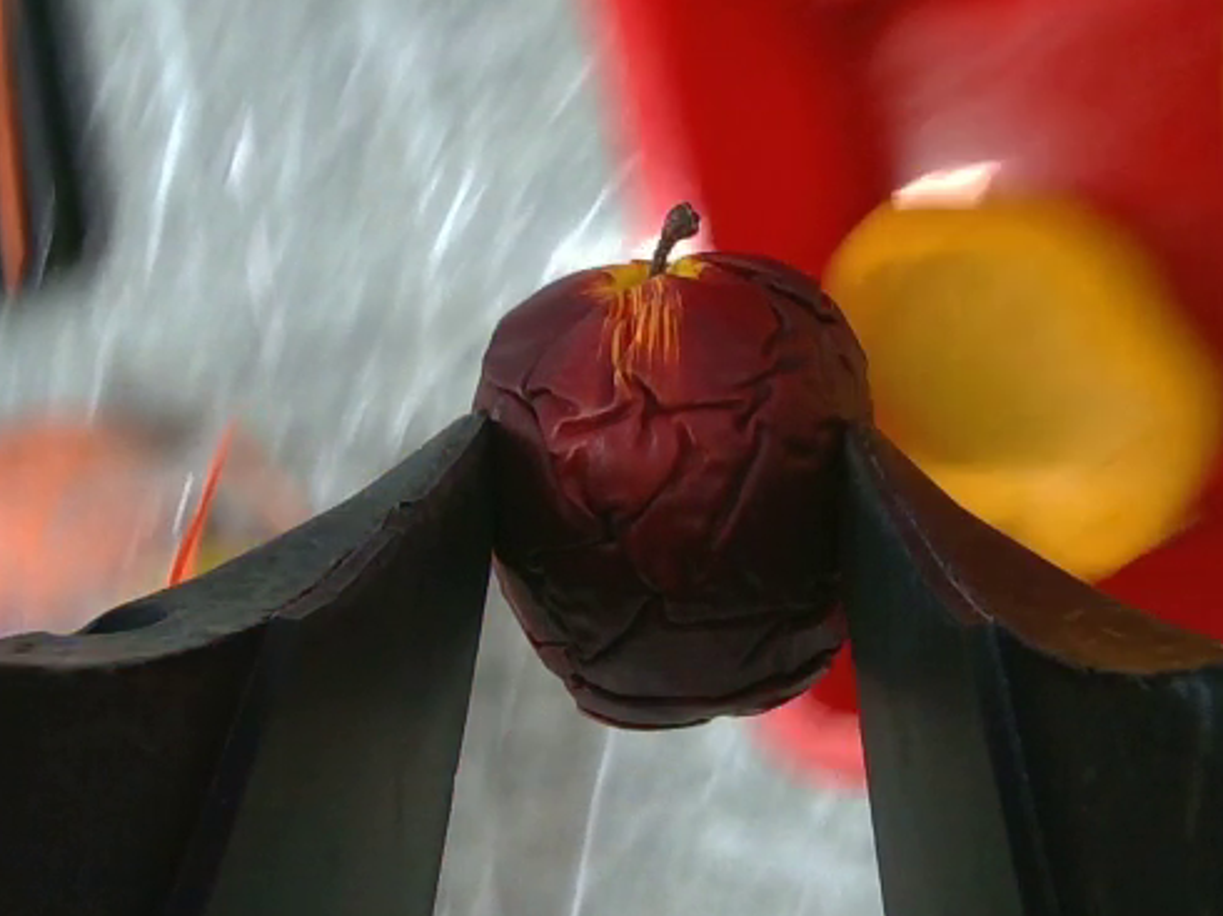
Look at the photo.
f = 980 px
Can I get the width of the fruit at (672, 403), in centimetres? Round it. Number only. 5
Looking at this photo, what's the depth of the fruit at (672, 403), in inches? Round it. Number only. 5
